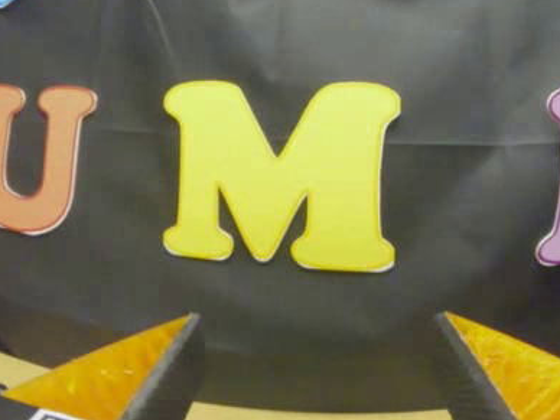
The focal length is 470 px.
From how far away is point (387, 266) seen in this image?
654mm

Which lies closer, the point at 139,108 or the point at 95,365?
the point at 95,365

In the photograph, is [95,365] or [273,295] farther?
[273,295]

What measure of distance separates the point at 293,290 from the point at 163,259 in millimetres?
203

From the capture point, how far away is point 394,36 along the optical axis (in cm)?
62.8

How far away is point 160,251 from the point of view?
2.291 ft

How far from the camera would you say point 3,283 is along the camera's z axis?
749mm

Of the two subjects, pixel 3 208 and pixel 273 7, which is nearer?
pixel 273 7

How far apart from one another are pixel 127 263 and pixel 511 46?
711 millimetres

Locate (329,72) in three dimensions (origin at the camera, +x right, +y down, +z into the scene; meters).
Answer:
(0.071, -0.224, 0.640)

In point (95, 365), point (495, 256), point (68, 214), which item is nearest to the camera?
point (95, 365)

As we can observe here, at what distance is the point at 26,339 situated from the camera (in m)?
0.776

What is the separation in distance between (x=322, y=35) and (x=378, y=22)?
0.091 m

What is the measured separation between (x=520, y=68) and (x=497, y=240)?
0.972 ft

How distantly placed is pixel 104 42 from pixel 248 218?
418 mm

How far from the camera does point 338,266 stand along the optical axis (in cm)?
66.4

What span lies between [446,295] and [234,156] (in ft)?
1.272

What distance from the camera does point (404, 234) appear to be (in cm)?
64.5

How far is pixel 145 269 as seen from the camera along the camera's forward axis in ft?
2.310

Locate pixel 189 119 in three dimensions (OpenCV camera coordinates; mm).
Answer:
(-137, -150, 671)

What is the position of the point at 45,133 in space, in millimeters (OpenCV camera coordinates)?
(-406, -129, 715)

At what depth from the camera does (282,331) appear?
2.249 feet

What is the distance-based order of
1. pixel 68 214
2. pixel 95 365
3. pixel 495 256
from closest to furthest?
pixel 95 365 → pixel 495 256 → pixel 68 214
